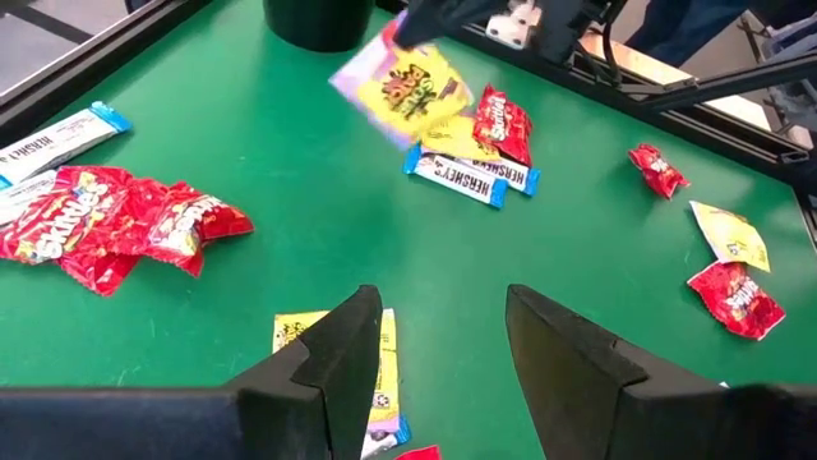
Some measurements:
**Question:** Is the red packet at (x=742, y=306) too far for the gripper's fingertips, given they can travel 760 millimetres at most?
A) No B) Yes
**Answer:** A

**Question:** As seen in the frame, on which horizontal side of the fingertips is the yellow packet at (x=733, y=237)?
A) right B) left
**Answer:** A

